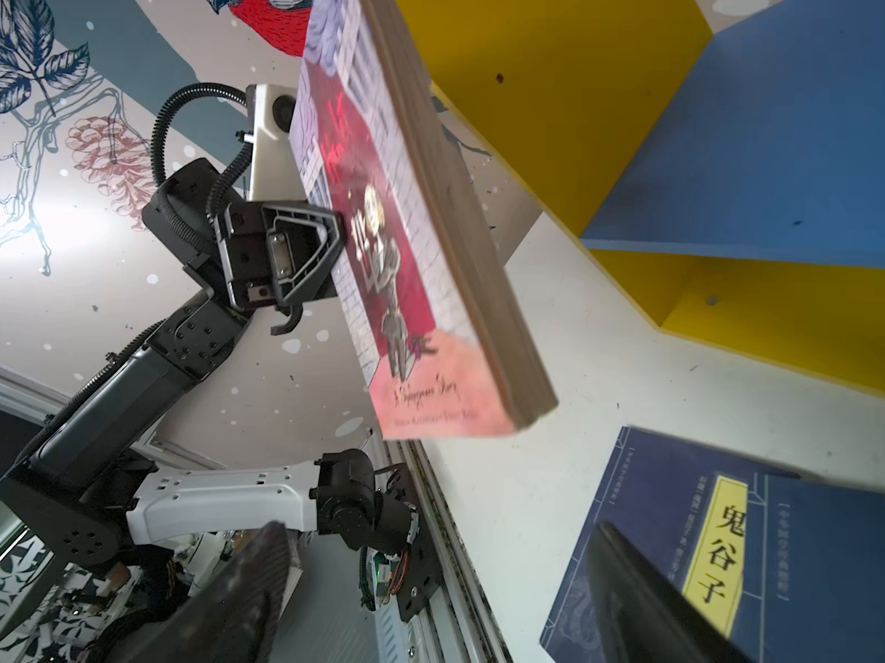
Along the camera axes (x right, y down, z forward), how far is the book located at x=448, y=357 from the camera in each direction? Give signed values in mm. (4, 12, 152)
